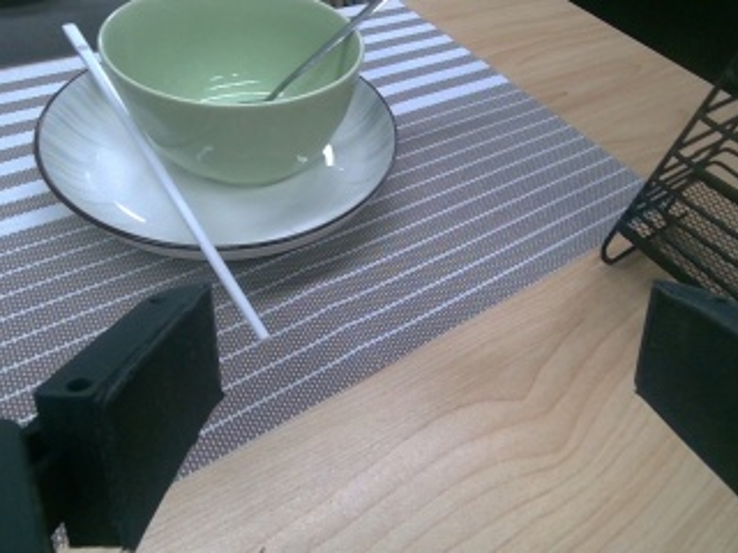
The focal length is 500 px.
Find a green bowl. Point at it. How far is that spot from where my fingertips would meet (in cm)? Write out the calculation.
Where the fingertips would meet: pixel (417, 309), depth ≈ 11.4 cm
Green bowl: pixel (199, 54), depth ≈ 27.8 cm
Ahead = object depth − fingertip depth = 27.8 − 11.4 = 16.4 cm
Right of the fingertips ≈ -10.7 cm
Down from the fingertips ≈ -13.2 cm
Distance = √(ahead² + right² + down²) = √(16.4² + (-10.7)² + (-13.2)²) = 23.6 cm
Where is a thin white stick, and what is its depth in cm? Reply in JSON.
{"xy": [72, 33], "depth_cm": 28.3}
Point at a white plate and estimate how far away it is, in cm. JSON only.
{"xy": [266, 220], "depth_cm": 25.4}
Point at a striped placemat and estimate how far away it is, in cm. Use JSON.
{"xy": [503, 197], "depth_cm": 29.9}
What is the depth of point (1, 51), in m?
1.30
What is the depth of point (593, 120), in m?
0.36
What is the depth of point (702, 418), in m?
0.08
